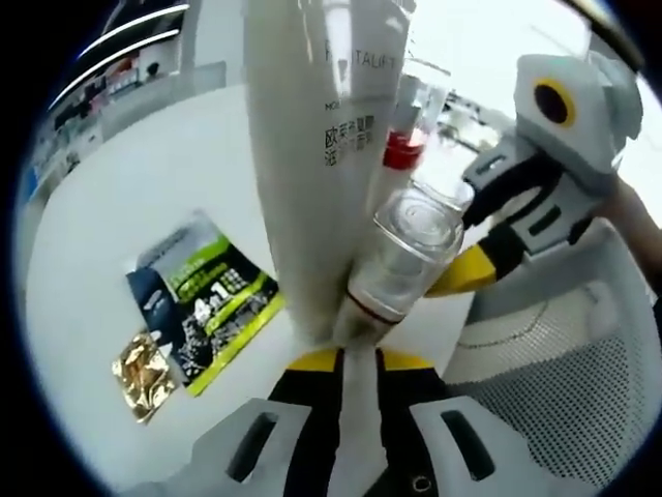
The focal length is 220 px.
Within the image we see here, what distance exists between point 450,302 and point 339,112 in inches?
7.84

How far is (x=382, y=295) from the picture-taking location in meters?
0.07

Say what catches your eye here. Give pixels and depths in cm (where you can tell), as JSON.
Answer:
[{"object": "small clear-capped bottle", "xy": [398, 264]}, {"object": "white tube", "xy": [310, 156], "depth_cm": 4.1}, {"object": "gold sachet", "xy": [145, 374]}, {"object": "white table", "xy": [136, 176]}]

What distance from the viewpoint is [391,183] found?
8.5cm

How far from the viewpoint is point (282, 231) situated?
0.06 meters

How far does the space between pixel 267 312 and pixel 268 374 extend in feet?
0.16

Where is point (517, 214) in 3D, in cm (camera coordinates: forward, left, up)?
(10.0, -9.6, 2.4)

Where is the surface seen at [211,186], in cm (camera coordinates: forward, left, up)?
(23.0, 18.1, 8.8)

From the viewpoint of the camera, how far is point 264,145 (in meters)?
0.04

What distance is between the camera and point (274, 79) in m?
0.03

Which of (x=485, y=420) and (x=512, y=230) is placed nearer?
(x=485, y=420)

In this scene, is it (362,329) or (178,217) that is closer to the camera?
(362,329)

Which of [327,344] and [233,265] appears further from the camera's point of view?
[233,265]

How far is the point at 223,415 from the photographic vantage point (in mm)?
101

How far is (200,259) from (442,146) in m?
0.55

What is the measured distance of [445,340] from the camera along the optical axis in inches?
6.69

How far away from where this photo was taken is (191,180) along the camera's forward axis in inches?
9.17

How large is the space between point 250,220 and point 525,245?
23.3cm
